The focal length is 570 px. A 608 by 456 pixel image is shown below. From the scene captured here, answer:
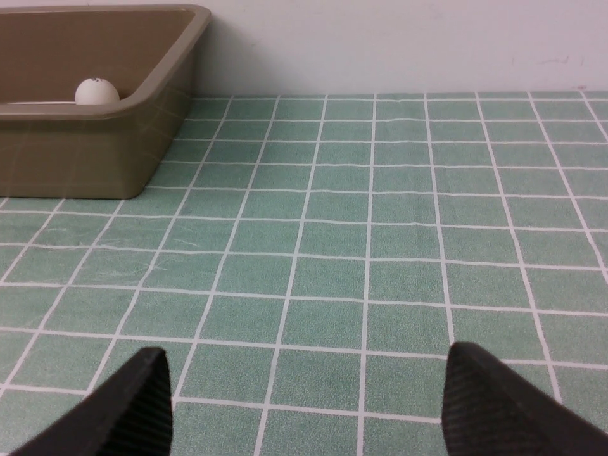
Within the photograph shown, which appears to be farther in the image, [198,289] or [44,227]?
[44,227]

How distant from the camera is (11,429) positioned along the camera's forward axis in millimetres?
287

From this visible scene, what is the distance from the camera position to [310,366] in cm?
31.0

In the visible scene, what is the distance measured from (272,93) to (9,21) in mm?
260

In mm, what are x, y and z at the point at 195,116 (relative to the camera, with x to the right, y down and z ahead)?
(-107, -109, 563)

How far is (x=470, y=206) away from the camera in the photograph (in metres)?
0.422

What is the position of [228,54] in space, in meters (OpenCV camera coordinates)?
(-0.075, -0.172, 0.572)

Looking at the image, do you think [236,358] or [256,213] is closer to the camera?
[236,358]

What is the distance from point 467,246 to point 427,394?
127 millimetres

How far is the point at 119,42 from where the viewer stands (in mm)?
550

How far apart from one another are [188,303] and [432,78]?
349 mm

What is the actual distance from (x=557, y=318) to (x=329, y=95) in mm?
338

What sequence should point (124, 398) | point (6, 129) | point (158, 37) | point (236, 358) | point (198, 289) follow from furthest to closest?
point (158, 37) → point (6, 129) → point (198, 289) → point (236, 358) → point (124, 398)

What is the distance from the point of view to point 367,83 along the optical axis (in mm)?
577

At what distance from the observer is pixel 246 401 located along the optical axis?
0.294 meters

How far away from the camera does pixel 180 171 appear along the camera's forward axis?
18.99 inches

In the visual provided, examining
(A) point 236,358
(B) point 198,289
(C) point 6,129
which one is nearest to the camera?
(A) point 236,358

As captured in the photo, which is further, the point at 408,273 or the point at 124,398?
the point at 408,273

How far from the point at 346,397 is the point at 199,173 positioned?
251 mm

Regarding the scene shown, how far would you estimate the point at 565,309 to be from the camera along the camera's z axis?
33.7 centimetres

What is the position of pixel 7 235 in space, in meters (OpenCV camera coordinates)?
(-0.219, 0.005, 0.420)

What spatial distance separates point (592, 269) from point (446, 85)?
26.9cm

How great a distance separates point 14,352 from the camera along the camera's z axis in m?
0.328
